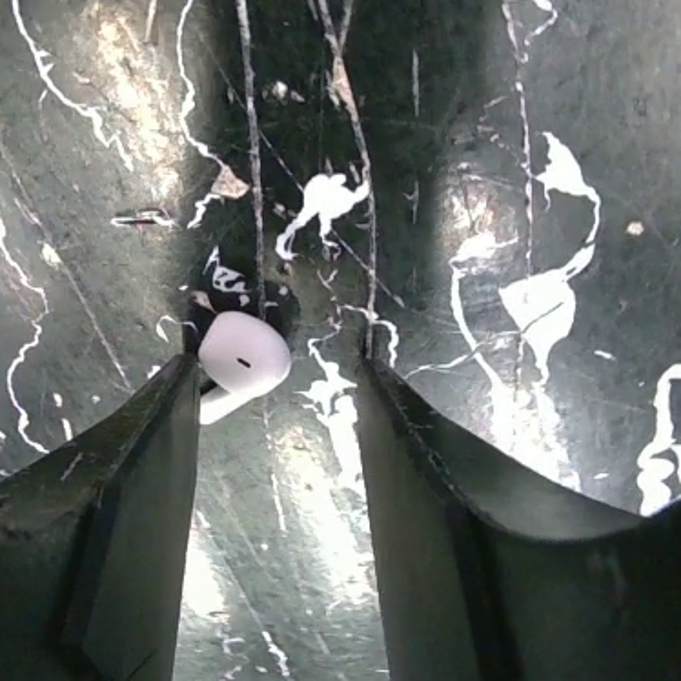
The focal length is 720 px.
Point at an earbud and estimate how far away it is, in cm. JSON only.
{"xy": [244, 355], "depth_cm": 14.5}
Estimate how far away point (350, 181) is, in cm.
12.9
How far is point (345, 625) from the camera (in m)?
0.204
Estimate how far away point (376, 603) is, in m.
0.197
